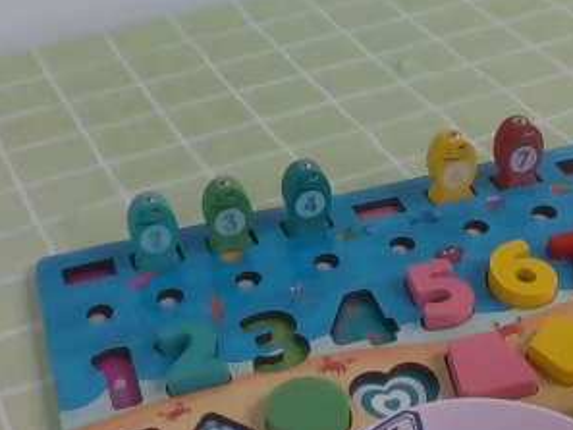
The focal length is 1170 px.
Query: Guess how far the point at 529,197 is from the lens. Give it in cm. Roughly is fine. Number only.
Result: 60
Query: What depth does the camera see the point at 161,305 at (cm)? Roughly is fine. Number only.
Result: 54
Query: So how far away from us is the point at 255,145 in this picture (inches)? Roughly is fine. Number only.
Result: 26
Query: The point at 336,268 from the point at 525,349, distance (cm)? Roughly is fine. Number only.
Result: 10
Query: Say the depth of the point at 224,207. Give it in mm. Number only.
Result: 562
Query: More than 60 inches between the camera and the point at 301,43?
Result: nope
